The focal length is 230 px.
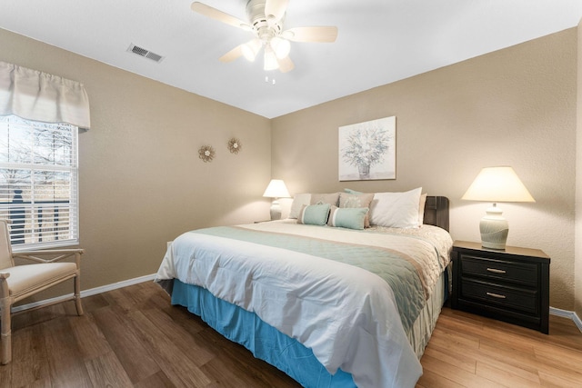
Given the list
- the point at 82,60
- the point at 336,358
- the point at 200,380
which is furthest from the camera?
the point at 82,60

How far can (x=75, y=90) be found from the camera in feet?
7.74

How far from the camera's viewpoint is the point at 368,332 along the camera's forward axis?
3.30 ft

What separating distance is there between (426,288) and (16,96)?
3624mm

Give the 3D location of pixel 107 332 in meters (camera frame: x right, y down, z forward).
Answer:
(-1.44, 1.08, 1.81)

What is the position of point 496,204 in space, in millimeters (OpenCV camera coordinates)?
(1973, 105, 2225)

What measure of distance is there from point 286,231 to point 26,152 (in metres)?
2.58

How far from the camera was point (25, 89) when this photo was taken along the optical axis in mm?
2098

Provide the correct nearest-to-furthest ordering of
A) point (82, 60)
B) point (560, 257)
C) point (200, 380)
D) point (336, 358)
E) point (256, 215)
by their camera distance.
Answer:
point (336, 358) < point (200, 380) < point (560, 257) < point (82, 60) < point (256, 215)

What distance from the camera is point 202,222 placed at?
347 cm

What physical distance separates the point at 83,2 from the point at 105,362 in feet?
8.60

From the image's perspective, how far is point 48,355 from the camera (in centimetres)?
155

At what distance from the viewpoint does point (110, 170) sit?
2633 mm

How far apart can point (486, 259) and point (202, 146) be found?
3578mm

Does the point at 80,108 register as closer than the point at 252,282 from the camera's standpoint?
No

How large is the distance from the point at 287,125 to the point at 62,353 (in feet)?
12.5

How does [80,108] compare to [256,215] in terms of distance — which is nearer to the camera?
[80,108]

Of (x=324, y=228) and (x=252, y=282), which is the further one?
(x=324, y=228)

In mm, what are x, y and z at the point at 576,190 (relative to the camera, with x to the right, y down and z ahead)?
(2434, -31, 1968)

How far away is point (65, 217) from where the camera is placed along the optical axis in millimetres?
2395

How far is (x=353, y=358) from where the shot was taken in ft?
3.37

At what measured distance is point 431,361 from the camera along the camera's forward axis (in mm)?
1497

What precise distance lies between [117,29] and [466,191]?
360 centimetres
